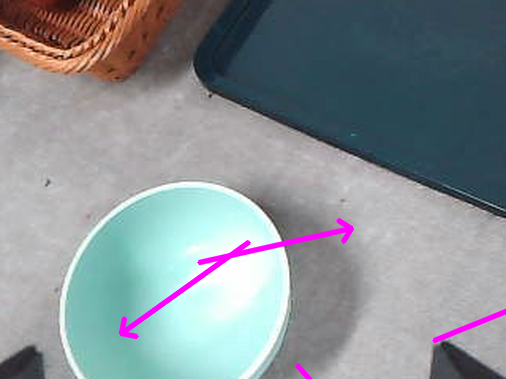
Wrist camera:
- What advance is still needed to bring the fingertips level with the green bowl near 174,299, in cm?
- 25.2 centimeters.
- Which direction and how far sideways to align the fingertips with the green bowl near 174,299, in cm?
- Something like 3.6 centimeters to the left.
